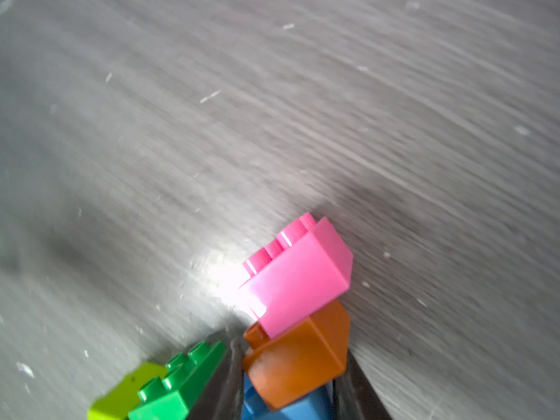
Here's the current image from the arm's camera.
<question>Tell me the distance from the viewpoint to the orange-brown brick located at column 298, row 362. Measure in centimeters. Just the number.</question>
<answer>7.8</answer>
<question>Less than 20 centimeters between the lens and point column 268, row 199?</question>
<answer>Yep.</answer>
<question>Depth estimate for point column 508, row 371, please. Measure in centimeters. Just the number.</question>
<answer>8.5</answer>
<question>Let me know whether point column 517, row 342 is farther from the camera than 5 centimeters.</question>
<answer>Yep.</answer>
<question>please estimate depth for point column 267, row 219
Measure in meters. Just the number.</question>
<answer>0.111</answer>
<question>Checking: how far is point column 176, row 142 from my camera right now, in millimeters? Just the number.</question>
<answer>123</answer>
